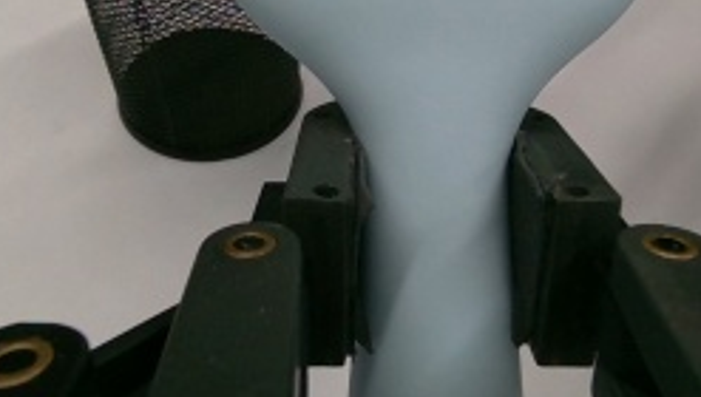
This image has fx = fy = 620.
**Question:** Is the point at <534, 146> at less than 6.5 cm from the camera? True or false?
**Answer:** false

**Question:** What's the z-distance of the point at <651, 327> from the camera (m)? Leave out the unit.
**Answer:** 0.064

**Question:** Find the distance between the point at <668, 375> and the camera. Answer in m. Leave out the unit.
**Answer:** 0.059

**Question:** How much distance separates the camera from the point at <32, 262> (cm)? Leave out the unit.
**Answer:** 23.7

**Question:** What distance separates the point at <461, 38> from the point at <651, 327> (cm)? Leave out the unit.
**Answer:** 4.6

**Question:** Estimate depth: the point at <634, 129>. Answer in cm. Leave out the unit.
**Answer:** 29.3

